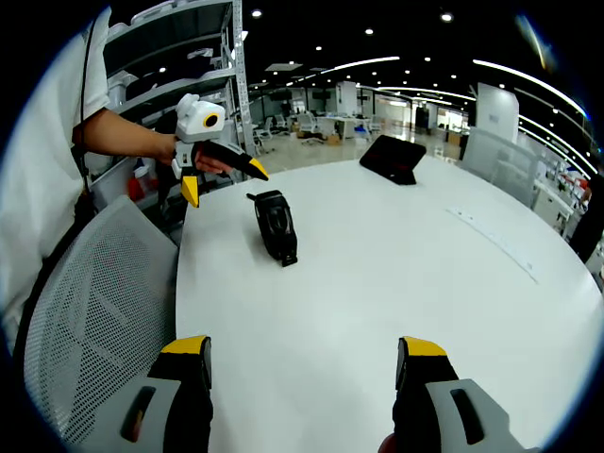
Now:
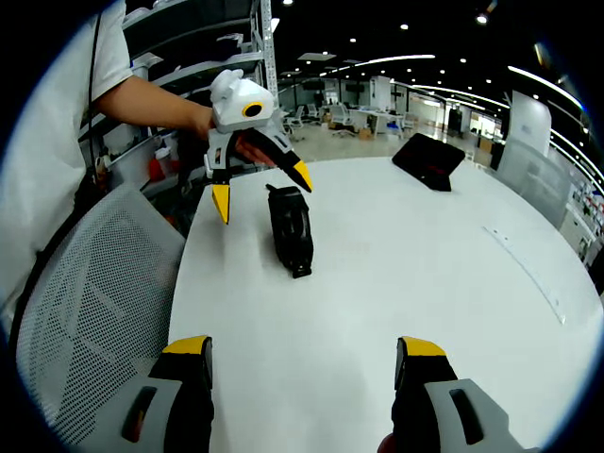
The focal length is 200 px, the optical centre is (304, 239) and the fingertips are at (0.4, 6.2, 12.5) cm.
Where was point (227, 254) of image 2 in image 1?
[221, 255]
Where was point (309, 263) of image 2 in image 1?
[295, 253]
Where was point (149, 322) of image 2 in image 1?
[152, 326]
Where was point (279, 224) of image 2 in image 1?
[267, 220]
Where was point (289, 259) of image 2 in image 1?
[277, 250]
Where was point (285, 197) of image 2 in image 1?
[269, 199]
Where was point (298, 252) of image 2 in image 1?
[285, 245]
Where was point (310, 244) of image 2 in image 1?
[294, 237]
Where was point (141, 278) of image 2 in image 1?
[142, 285]
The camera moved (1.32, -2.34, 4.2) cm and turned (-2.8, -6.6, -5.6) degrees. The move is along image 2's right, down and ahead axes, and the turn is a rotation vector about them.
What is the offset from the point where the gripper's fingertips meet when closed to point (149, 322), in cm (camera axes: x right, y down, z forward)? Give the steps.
Same point in image 1: (152, 326)
Lens distortion: too large to triangulate
Depth by eye ≈ 19.7 cm
Right of the camera ≈ -21.3 cm
Down from the camera ≈ 11.3 cm
From the fingertips = (right, down, depth) − fingertips = (-21.3, 11.3, 19.7) − (0.4, 6.2, 12.5) = (-21.7, 5.1, 7.2) cm
Would closing now pinch that exact spot? no
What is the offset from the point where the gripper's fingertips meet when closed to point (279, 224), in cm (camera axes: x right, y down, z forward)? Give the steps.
Same point in image 1: (267, 220)
Lens distortion: too large to triangulate
Depth by eye ≈ 24.2 cm
Right of the camera = (x − centre x) × depth / focal length = (279 − 304) × 24.2 / 200 = -3.0 cm
Down from the camera = (y − centre y) × depth / focal length = (224 − 239) × 24.2 / 200 = -1.8 cm
From the fingertips = (right, down, depth) − fingertips = (-3.0, -1.8, 24.2) − (0.4, 6.2, 12.5) = (-3.4, -8.0, 11.7) cm
Would closing now pinch that exact spot? no
